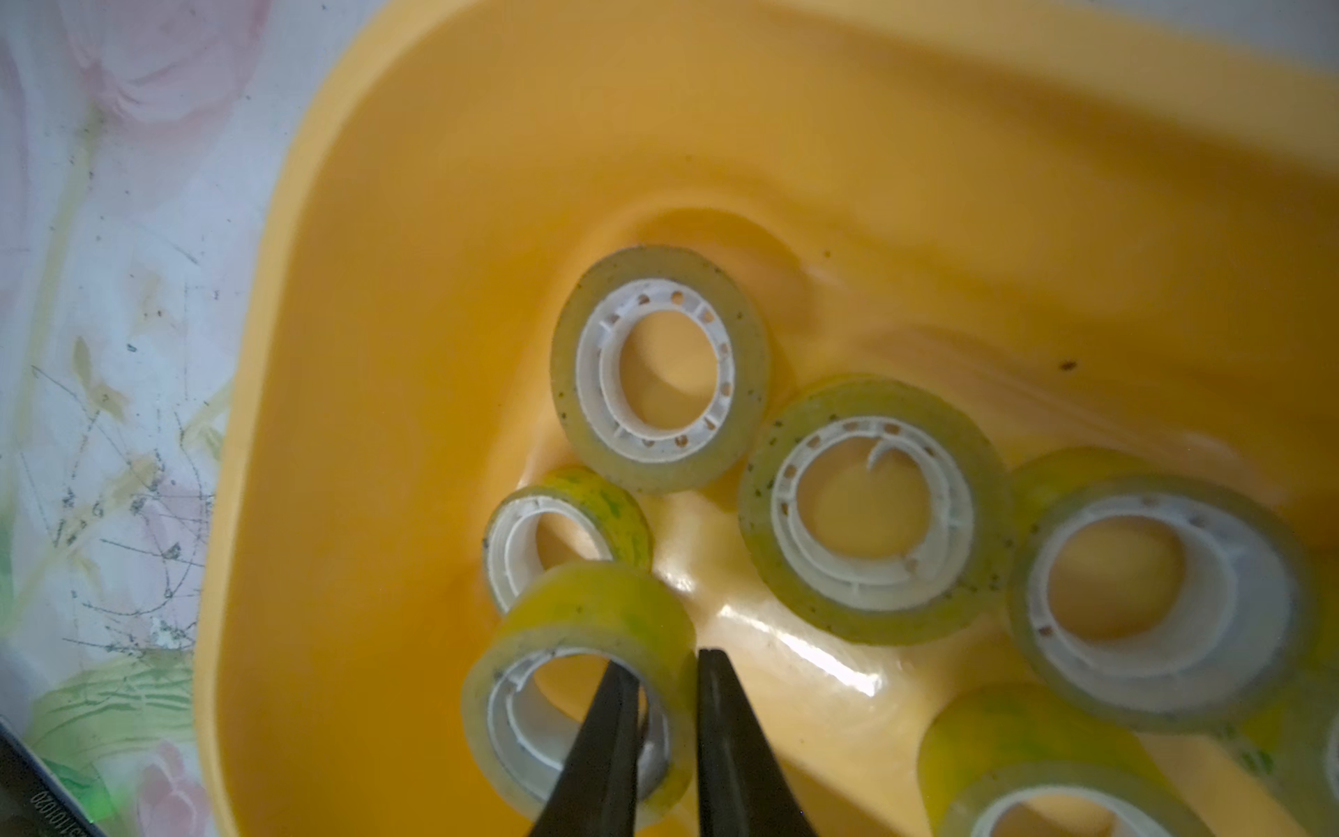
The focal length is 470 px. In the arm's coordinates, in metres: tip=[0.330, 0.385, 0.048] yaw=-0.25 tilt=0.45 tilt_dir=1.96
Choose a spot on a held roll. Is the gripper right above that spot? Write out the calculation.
Held roll: pixel (579, 616)
Spot straight below the gripper: (665, 680)
Gap right in the image: about -0.011 m
Gap up in the image: about 0.019 m
Image right, in the arm's axes = (cos(yaw), sin(yaw)) = (cos(-0.25), sin(-0.25)) = (0.969, -0.247)
Image up, in the arm's axes = (-sin(yaw), cos(yaw)) = (0.247, 0.969)
Move = gap right * image right + gap up * image up = -0.011 * (0.969, -0.247) + 0.019 * (0.247, 0.969) = (-0.006, 0.021) m
Goal = tip + move = (0.330, 0.385) + (-0.006, 0.021) = (0.324, 0.406) m
Length of the move = sqrt((-0.006)^2 + 0.021^2) = 0.022 m
Lined up (within 0.02 m)? 0.022 >= 0.02, so no
